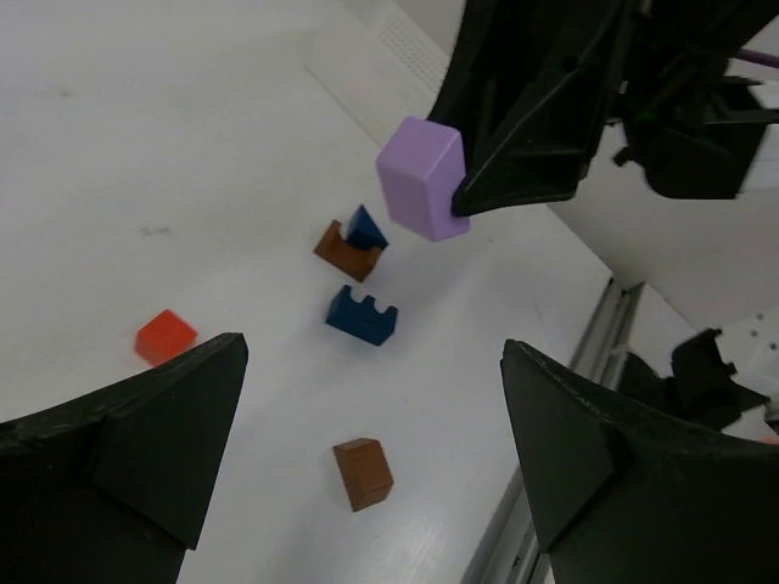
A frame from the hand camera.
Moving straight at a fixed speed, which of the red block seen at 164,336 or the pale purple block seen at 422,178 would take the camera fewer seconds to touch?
the pale purple block
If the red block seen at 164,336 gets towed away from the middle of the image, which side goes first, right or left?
left
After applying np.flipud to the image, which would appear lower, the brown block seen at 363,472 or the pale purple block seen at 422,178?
the pale purple block
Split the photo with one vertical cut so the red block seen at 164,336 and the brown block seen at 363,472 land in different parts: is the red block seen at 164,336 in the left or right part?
left
